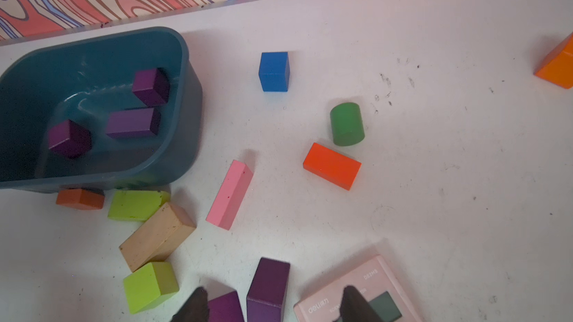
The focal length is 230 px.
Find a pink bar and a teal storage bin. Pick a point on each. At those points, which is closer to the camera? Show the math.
Pink bar: pixel (230, 195), depth ≈ 21.9 cm
Teal storage bin: pixel (190, 115), depth ≈ 24.5 cm
Comparison: 21.9 < 24.5
Closer: pink bar
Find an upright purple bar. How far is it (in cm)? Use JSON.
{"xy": [268, 298], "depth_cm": 18.6}
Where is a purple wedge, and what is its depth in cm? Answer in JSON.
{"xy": [223, 314], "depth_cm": 19.9}
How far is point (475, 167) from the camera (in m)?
0.217
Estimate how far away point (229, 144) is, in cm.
27.1
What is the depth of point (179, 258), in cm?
23.7
